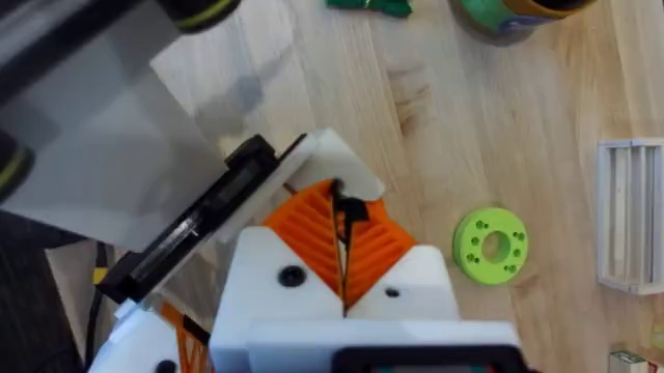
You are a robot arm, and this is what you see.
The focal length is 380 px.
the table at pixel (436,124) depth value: 42.7 centimetres
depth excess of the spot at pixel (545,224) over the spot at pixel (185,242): 28.1 centimetres
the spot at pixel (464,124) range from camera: 43.6 centimetres
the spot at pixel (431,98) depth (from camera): 42.4 centimetres
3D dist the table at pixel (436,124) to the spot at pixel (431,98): 2.9 centimetres
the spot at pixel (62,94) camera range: 9.5 centimetres
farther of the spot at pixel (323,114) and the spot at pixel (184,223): The spot at pixel (323,114)
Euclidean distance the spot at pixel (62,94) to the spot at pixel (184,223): 9.7 centimetres
